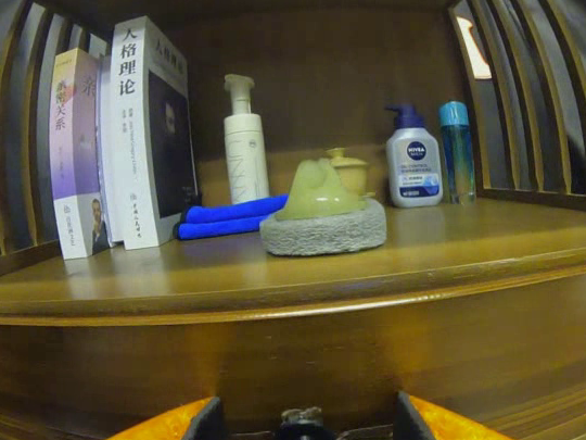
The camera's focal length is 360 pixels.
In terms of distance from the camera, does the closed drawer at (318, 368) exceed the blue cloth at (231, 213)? nope
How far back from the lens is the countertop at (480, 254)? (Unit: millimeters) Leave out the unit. 152
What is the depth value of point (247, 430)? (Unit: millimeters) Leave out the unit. 133
